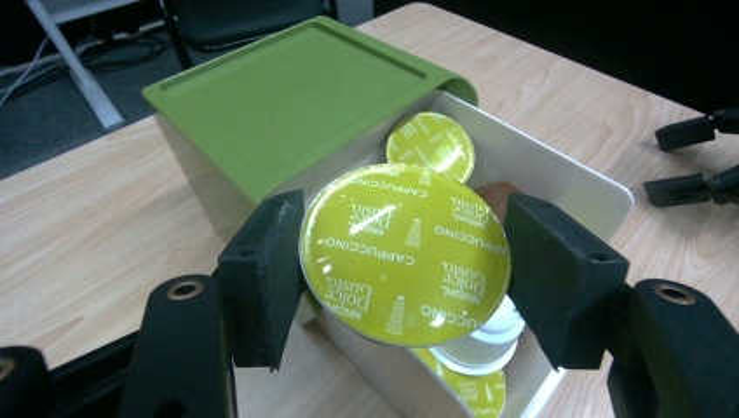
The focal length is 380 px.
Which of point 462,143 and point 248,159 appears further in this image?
point 462,143

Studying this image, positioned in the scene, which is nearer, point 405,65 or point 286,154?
point 286,154

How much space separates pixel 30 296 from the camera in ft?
0.90

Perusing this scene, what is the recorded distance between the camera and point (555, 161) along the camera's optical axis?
0.20 m

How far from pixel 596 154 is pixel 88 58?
2.10m

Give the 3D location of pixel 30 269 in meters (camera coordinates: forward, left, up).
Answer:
(0.289, 0.261, -0.046)

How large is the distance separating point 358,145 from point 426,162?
0.136ft

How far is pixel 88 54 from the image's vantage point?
1.71 m

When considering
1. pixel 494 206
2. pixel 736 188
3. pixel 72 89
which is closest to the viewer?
pixel 494 206

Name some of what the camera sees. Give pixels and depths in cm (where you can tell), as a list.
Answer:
- yellow-green capsule (403,253)
- white box (576,178): 19.6 cm

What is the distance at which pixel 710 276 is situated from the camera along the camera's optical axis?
27.9 centimetres

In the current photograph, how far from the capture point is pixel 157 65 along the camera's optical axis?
5.438ft

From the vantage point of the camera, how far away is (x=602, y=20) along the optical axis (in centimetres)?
67.3

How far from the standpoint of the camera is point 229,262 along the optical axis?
0.07 meters

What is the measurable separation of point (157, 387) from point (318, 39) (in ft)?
0.83

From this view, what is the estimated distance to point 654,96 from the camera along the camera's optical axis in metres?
0.42

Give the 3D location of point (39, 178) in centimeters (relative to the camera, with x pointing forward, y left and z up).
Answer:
(35.2, 31.0, 2.9)

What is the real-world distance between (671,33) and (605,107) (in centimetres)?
32.9
